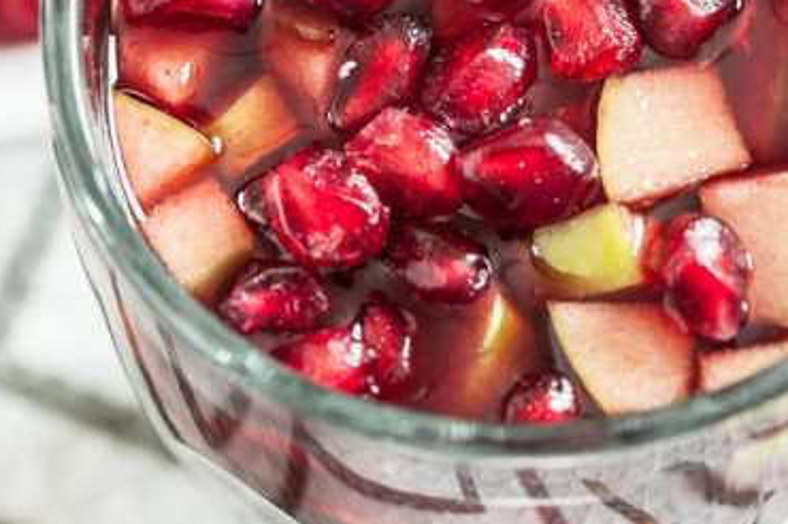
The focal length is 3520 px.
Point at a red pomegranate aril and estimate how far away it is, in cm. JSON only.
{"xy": [320, 209], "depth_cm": 27.7}
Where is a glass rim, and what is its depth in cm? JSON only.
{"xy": [424, 424], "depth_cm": 26.2}
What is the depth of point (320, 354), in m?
0.274
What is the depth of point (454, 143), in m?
0.285
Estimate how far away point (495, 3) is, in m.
0.294
